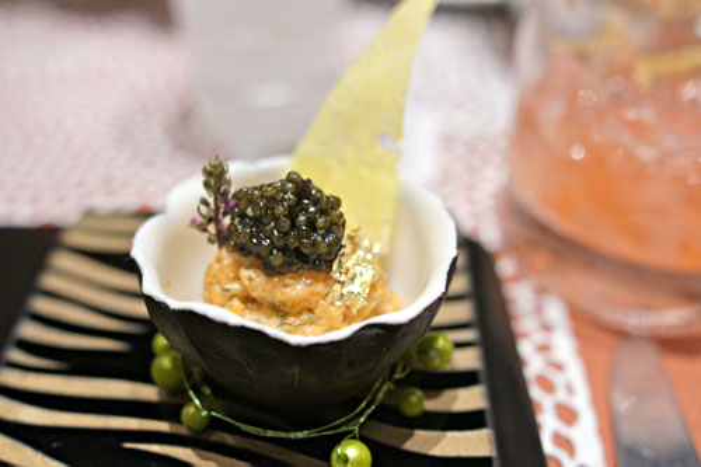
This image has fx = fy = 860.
Question: If you measured the microgreen garnish at x=215, y=204 with a tape, what would you get along its longest side?
Answer: 1.9 cm

Question: Give the depth of the green bead at x=351, y=455 relative to the camera.
A) 17.6 cm
B) 29.2 cm
C) 48.3 cm
D) 80.0 cm
Answer: A)

Question: What's the actual width across the microgreen garnish at x=215, y=204?
Answer: 0.8 cm

